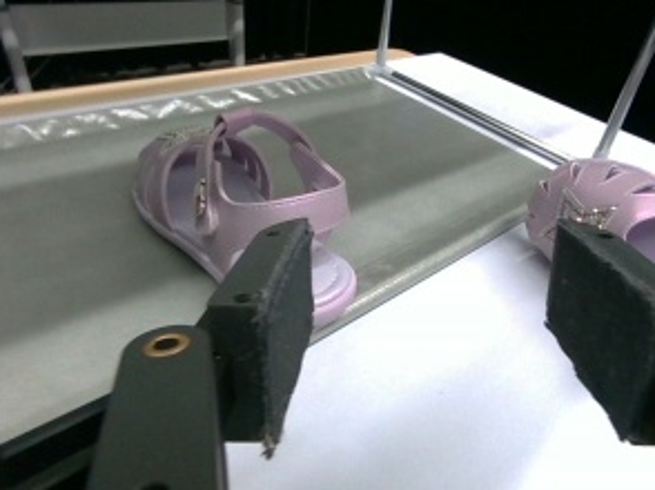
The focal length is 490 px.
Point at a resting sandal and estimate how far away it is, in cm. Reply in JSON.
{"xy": [208, 206], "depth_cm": 20.3}
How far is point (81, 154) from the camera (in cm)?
31.5
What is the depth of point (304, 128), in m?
0.393
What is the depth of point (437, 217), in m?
0.317
